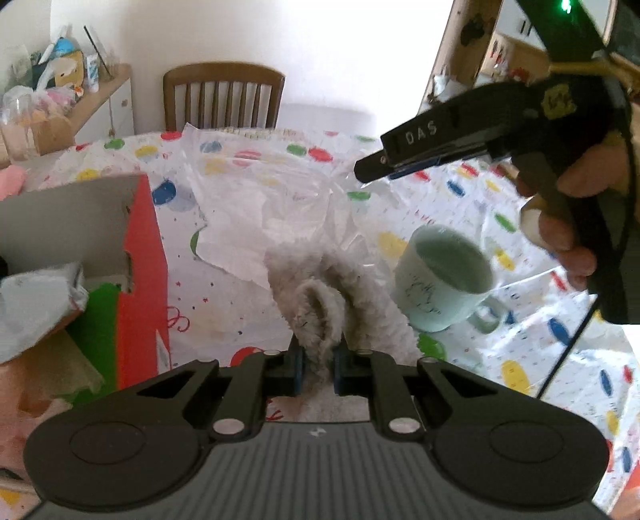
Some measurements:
distance point (512,455) and point (162,150)
Measure in millimetres. Answer: 526 mm
I want the depth gap: how far behind point (496,349) is point (366,188)? Measure in millimetres. Answer: 164 mm
What's the length of the vector from point (245,238) to point (496,349)? Measure in millimetres. Answer: 296 mm
depth of point (162,150)
Measure in millimetres. Answer: 416 mm
